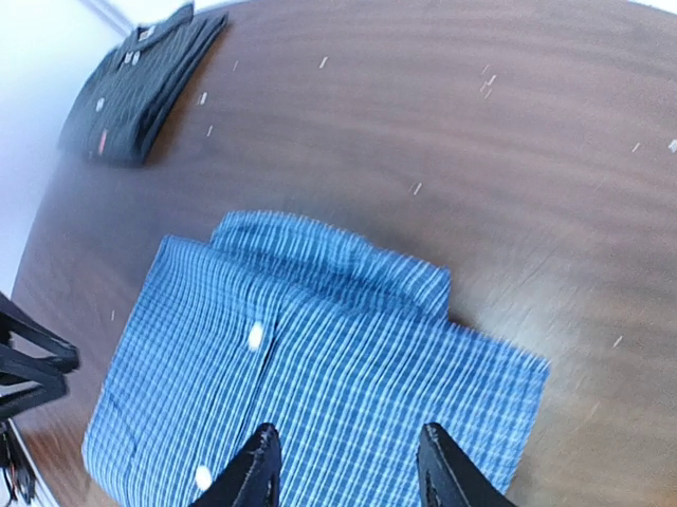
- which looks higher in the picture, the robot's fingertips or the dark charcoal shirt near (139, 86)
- The dark charcoal shirt near (139, 86).
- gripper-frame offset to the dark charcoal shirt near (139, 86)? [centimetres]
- 25.1 cm to the left, 12.9 cm up, 34.2 cm forward.
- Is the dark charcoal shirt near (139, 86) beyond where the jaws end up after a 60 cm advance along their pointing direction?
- No.
